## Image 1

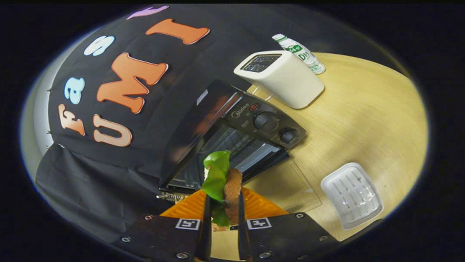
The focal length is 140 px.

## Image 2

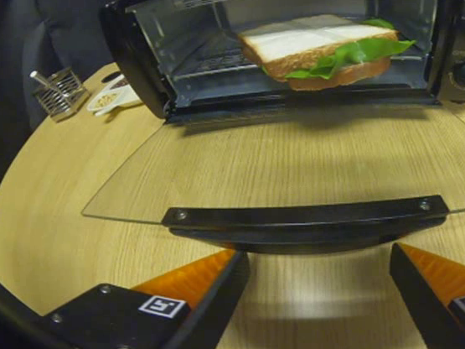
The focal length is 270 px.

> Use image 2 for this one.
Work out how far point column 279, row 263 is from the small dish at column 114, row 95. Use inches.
Around 19.4 in.
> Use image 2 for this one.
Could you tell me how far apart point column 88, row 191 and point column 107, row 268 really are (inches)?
Around 5.4 in.
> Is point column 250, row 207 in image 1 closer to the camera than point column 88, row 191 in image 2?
Yes.
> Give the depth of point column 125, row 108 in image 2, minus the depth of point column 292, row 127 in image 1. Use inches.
9.0 in.
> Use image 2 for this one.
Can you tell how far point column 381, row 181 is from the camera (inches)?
Around 8.0 in.
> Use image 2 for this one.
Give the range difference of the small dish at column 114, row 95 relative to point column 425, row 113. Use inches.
Around 10.5 in.
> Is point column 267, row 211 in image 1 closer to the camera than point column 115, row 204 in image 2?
Yes.
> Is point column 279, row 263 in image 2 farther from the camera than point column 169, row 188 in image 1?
No.
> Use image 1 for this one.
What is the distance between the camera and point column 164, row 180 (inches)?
Around 10.9 in.
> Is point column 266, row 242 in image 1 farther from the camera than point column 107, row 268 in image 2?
No.
